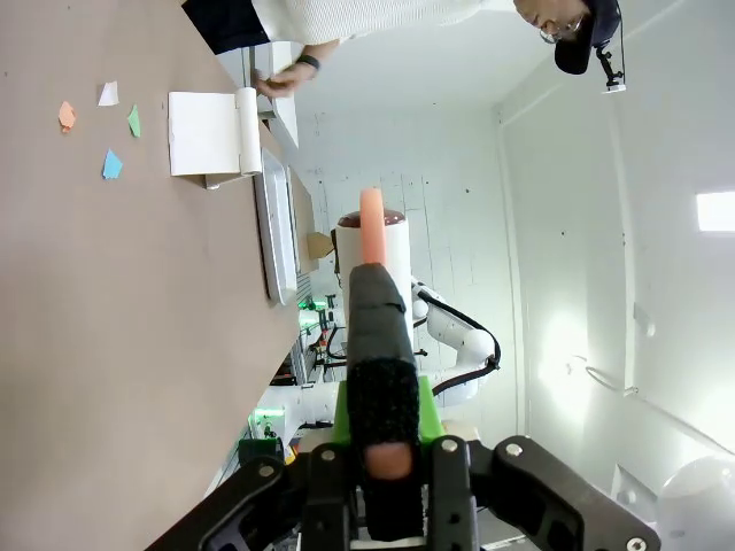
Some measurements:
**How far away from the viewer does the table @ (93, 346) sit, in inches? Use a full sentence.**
Measured from the camera, the table @ (93, 346) is 10.0 in away.

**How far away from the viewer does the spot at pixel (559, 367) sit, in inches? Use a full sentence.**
Measured from the camera, the spot at pixel (559, 367) is 133.5 in away.

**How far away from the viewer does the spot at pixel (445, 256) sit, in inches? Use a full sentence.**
Measured from the camera, the spot at pixel (445, 256) is 173.6 in away.

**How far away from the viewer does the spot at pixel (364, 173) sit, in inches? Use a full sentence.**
Measured from the camera, the spot at pixel (364, 173) is 171.1 in away.

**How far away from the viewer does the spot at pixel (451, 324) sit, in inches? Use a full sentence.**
Measured from the camera, the spot at pixel (451, 324) is 51.5 in away.

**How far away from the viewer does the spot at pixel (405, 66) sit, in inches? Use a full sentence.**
Measured from the camera, the spot at pixel (405, 66) is 127.5 in away.

